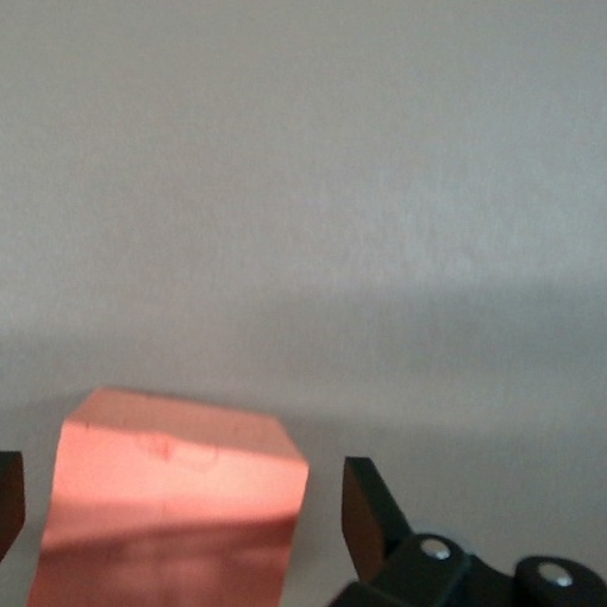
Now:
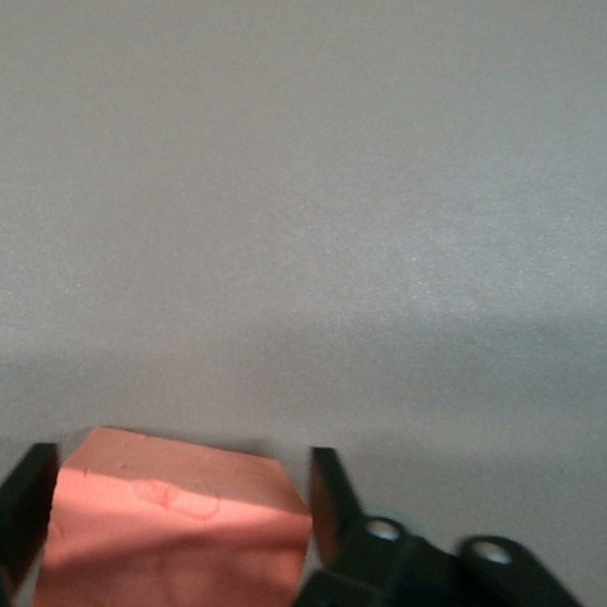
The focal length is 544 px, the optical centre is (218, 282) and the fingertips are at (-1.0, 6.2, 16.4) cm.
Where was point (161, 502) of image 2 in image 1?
[161, 453]
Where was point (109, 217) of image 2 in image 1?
[106, 182]
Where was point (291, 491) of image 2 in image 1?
[288, 444]
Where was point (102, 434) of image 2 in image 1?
[104, 393]
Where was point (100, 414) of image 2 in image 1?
[101, 376]
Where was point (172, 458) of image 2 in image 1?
[172, 414]
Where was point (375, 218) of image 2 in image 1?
[370, 179]
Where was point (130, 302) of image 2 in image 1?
[128, 266]
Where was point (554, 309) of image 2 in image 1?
[549, 266]
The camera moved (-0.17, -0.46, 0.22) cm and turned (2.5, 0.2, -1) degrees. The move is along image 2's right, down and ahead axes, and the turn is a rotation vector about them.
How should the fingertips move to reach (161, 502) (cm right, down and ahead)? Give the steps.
Same point in image 1: (161, 453)
Lens distortion: small
Corrected for the turn = (161, 453) rotated by (-2.5, -0.2, 1) degrees = (155, 478)
Disparity in y = 478 - 502 = -24 px
Pixels from centre = 478 - 282 = 196 px
Depth = (focal length * move down - pixels from centre * move ahead) / disparity = (544 * (-0.46) - 196 * 0.22) / (-24) = (-250.24 - 43.12) / (-24) = -293.36 / (-24) = 12.2 cm
Right of the camera = (x - centre x) * depth / focal length = (161 - 218) * 12.2 / 544 = -1.3 cm
Down from the camera = (y - centre y) * depth / focal length = (502 - 282) * 12.2 / 544 = 4.9 cm
From the fingertips = (right, down, depth) - fingertips = (-1.3, 4.9, 12.2) - (-1.0, 6.2, 16.4) = (-0.3, -1.3, -4.2) cm
Is that point where the fingertips would close? maybe
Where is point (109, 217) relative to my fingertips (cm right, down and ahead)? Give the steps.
Same point in image 1: (106, 182)
Lens distortion: small
Corrected for the turn = (106, 182) rotated by (-2.5, -0.2, 1) degrees = (106, 204)
Disparity in y = 204 - 217 = -13 px
Pixels from centre = 204 - 282 = -78 px
Depth = (focal length * move down - pixels from centre * move ahead) / disparity = (544 * (-0.46) - (-78) * 0.22) / (-13) = (-250.24 - (-17.16)) / (-13) = -233.08 / (-13) = 17.9 cm
Right of the camera = (x - centre x) * depth / focal length = (109 - 218) * 17.9 / 544 = -3.6 cm
Down from the camera = (y - centre y) * depth / focal length = (217 - 282) * 17.9 / 544 = -2.1 cm
From the fingertips = (right, down, depth) - fingertips = (-3.6, -2.1, 17.9) - (-1.0, 6.2, 16.4) = (-2.6, -8.3, 1.5) cm
Is that point where the fingertips would close? no
